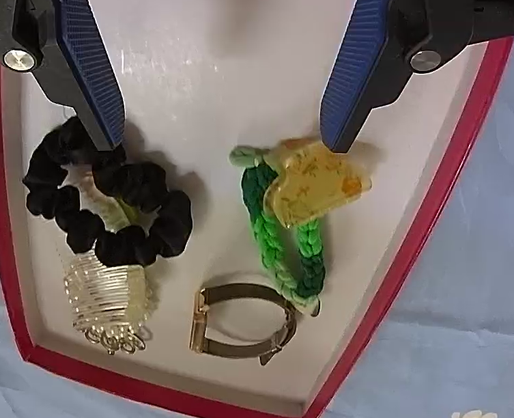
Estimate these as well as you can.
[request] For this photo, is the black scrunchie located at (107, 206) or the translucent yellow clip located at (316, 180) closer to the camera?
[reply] the translucent yellow clip
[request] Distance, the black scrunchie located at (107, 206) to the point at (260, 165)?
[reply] 7.7 centimeters
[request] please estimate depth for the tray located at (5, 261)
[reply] 21.7 centimeters
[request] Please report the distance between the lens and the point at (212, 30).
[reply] 16.9 centimeters
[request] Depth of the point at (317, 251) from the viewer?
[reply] 20.3 centimeters
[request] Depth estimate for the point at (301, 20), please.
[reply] 16.3 centimeters
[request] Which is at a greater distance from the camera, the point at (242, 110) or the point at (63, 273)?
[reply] the point at (63, 273)
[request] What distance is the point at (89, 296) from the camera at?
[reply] 24.0 centimeters
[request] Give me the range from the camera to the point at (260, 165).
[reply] 18.7 centimeters
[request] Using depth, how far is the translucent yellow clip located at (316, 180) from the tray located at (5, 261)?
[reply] 18.4 centimeters
